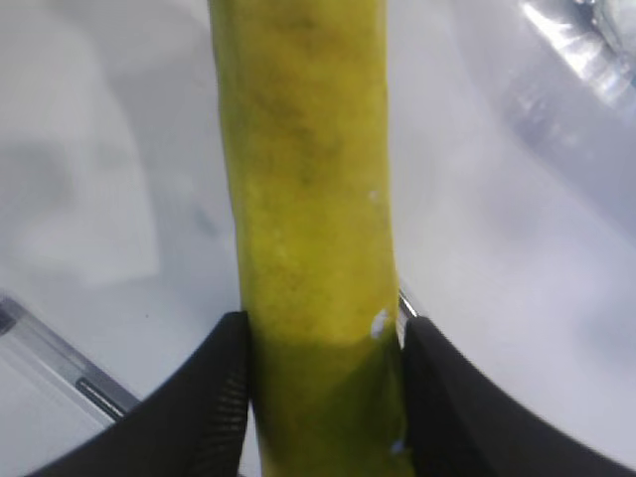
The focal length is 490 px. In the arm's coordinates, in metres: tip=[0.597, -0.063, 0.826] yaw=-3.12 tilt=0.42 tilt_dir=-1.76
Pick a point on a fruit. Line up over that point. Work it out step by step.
Fruit: at (309, 199)
Going straight down, the gripper lands at: (327, 350)
Error right in the picture ~ -0.006 m
Error up in the picture ~ 0.035 m
Picture right, in the arm's axes = (cos(yaw), sin(yaw)) = (cos(-3.12), sin(-3.12)) = (-1.000, -0.022)
Picture up, in the arm's axes = (-sin(yaw), cos(yaw)) = (0.022, -1.000)
Move = error right * picture right + error up * picture up = -0.006 * (-1.000, -0.022) + 0.035 * (0.022, -1.000) = (0.007, -0.035) m
Goal = tip + move = (0.597, -0.063) + (0.007, -0.035) = (0.604, -0.098) m
Length of the move = sqrt(0.007**2 + (-0.035)**2) = 0.036 m
Lined up already (within 0.02 m)? 0.036 >= 0.02, so no
